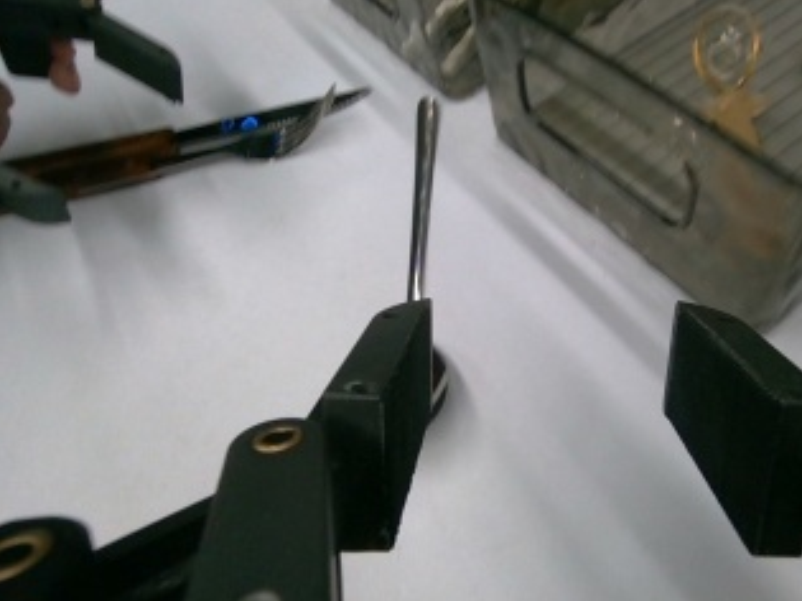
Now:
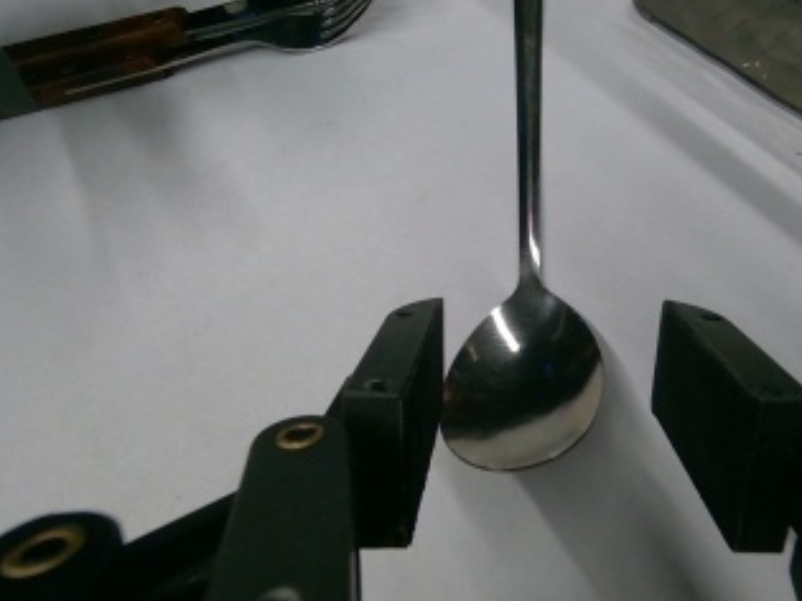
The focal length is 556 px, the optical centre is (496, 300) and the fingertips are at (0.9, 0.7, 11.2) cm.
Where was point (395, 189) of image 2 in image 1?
[326, 268]
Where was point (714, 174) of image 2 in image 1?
[539, 258]
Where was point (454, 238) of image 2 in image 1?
[365, 302]
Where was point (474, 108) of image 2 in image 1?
[384, 210]
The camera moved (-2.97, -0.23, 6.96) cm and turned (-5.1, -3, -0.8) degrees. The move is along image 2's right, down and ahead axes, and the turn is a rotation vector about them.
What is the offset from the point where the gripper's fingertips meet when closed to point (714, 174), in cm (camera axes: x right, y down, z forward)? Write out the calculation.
In image 1: (539, 258)
Lens distortion: small
With the camera's turn undone = (539, 258) rotated by (5.1, 3, 0.8) degrees = (570, 208)
Shift in x = 570 - 714 = -144 px
Pixels from centre = 570 - 496 = 74 px
Depth = (focal length * move right - pixels from centre * move ahead) / shift = (556 * (-2.97) - 74 * 6.96) / (-144) = (-1651.32 - 515.04) / (-144) = -2166.36 / (-144) = 15.0 cm
Right of the camera = (x - centre x) * depth / focal length = (714 - 496) * 15.0 / 556 = 5.9 cm
Down from the camera = (y - centre y) * depth / focal length = (174 - 300) * 15.0 / 556 = -3.4 cm
Offset = (right, down, depth) - fingertips = (5.9, -3.4, 15.0) - (0.9, 0.7, 11.2) = (5.0, -4.1, 3.8) cm
Between the fingers? no
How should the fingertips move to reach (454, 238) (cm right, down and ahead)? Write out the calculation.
In image 1: (365, 302)
Lens distortion: small
With the camera's turn undone = (365, 302) rotated by (5.1, 3, 0.8) degrees = (395, 251)
Shift in x = 395 - 454 = -59 px
Pixels from centre = 395 - 496 = -101 px
Depth = (focal length * move right - pixels from centre * move ahead) / shift = (556 * (-2.97) - (-101) * 6.96) / (-59) = (-1651.32 - (-702.96)) / (-59) = -948.36 / (-59) = 16.1 cm
Right of the camera = (x - centre x) * depth / focal length = (454 - 496) * 16.1 / 556 = -1.2 cm
Down from the camera = (y - centre y) * depth / focal length = (238 - 300) * 16.1 / 556 = -1.8 cm
Offset = (right, down, depth) - fingertips = (-1.2, -1.8, 16.1) - (0.9, 0.7, 11.2) = (-2.1, -2.5, 4.9) cm
Between the fingers? no
